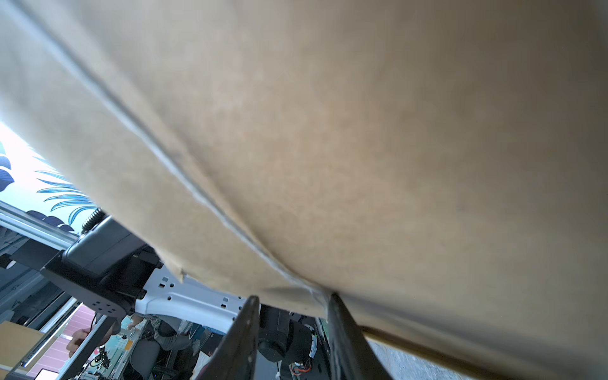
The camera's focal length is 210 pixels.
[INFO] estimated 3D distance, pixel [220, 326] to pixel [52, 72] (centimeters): 39.9
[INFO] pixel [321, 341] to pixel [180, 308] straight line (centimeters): 27.8
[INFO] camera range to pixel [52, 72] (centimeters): 4.6
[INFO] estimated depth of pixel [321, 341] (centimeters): 42.8
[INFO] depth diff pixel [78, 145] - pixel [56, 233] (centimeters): -49.9
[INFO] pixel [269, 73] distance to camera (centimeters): 4.0
